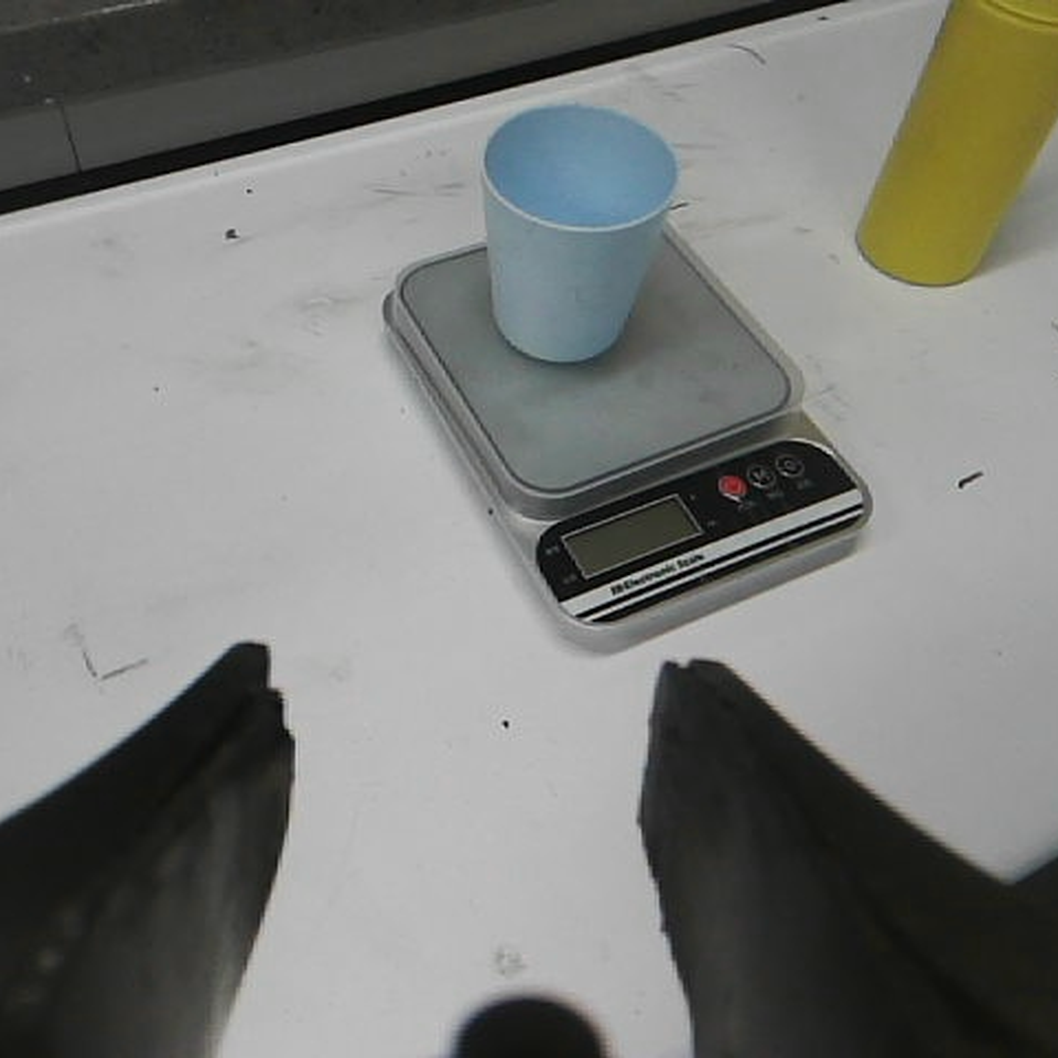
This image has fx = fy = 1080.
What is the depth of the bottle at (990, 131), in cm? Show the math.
Actual span ~ 6.2 cm
Edge pixels: (916, 91), (1036, 156)
Apparent span = sqrt((1036 - 916)**2 + (156 - 91)**2) = 136 px
Depth = focal length * actual span / apparent span = 1080 * 6.2 / 136 = 49.2 cm
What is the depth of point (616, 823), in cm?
37.6
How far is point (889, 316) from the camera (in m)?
0.543
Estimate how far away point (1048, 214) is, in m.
0.599
